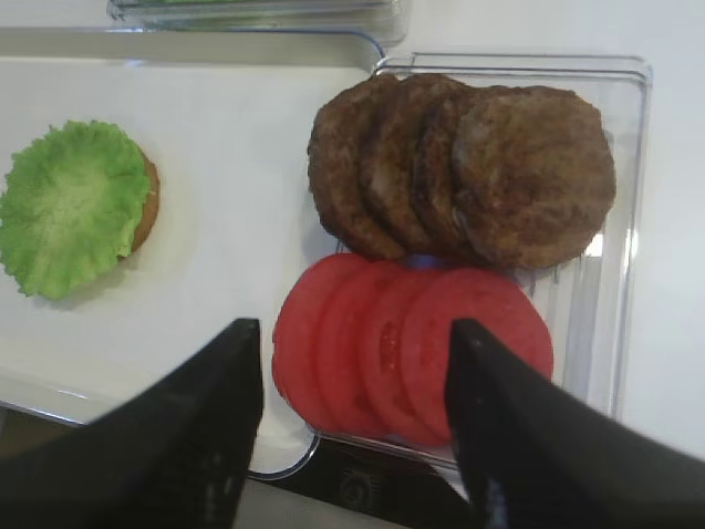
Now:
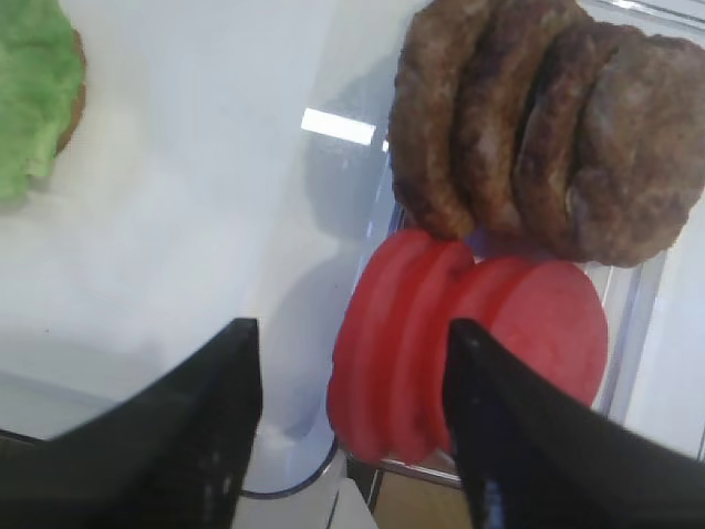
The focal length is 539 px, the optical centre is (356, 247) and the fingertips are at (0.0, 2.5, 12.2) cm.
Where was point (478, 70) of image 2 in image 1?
[367, 136]
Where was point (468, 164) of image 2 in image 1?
[370, 199]
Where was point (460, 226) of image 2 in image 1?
[387, 248]
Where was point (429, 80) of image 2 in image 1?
[324, 146]
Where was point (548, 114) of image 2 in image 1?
[422, 156]
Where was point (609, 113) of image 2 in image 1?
[463, 148]
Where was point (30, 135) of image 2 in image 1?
[120, 230]
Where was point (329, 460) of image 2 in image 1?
[312, 447]
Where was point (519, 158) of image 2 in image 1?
[412, 192]
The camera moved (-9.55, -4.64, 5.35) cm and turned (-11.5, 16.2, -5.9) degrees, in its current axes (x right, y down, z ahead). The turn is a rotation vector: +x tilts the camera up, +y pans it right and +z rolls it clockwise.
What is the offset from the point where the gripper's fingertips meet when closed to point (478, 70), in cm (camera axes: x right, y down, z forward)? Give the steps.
In image 1: (367, 136)
Lens distortion: small
Corrected for the turn = (367, 136) rotated by (11.5, -16.2, 5.9) degrees = (225, 4)
Disparity in x = 225 - 478 = -253 px
Pixels from centre = 225 - 356 = -131 px
Depth = (focal length * move right - pixels from centre * move ahead) / disparity = (539 * (-9.55) - (-131) * 5.35) / (-253) = (-5147.45 - (-700.85)) / (-253) = -4446.6 / (-253) = 17.6 cm
Right of the camera = (x - centre x) * depth / focal length = (478 - 356) * 17.6 / 539 = 4.0 cm
Down from the camera = (y - centre y) * depth / focal length = (70 - 247) * 17.6 / 539 = -5.8 cm
Offset = (right, down, depth) - fingertips = (4.0, -5.8, 17.6) - (0.0, 2.5, 12.2) = (4.0, -8.3, 5.4) cm
If I closed now, would that point be between the fingertips? no
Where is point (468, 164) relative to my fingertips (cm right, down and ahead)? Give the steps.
In image 1: (370, 199)
Lens distortion: small
Corrected for the turn = (370, 199) rotated by (11.5, -16.2, 5.9) degrees = (223, 76)
Disparity in x = 223 - 468 = -245 px
Pixels from centre = 223 - 356 = -133 px
Depth = (focal length * move right - pixels from centre * move ahead) / disparity = (539 * (-9.55) - (-133) * 5.35) / (-245) = (-5147.45 - (-711.55)) / (-245) = -4435.9 / (-245) = 18.1 cm
Right of the camera = (x - centre x) * depth / focal length = (468 - 356) * 18.1 / 539 = 3.8 cm
Down from the camera = (y - centre y) * depth / focal length = (164 - 247) * 18.1 / 539 = -2.8 cm
Offset = (right, down, depth) - fingertips = (3.8, -2.8, 18.1) - (0.0, 2.5, 12.2) = (3.8, -5.3, 5.9) cm
If I closed now, would that point be between the fingertips? no
